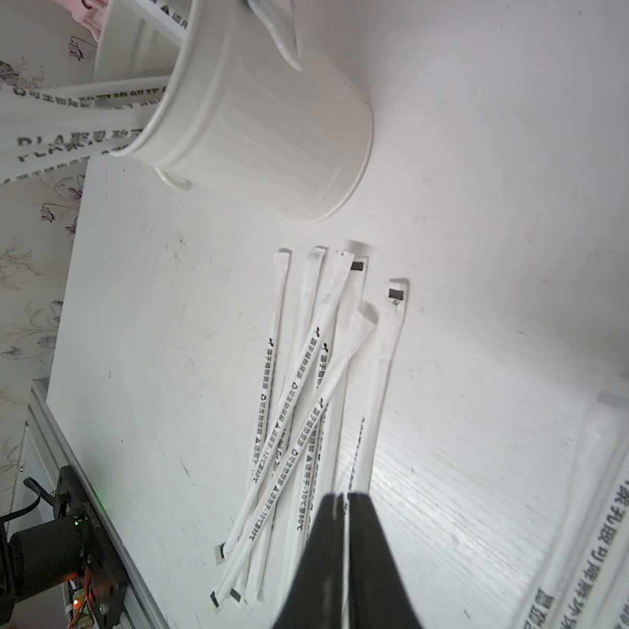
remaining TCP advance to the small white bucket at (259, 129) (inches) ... 4
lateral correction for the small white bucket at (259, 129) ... left
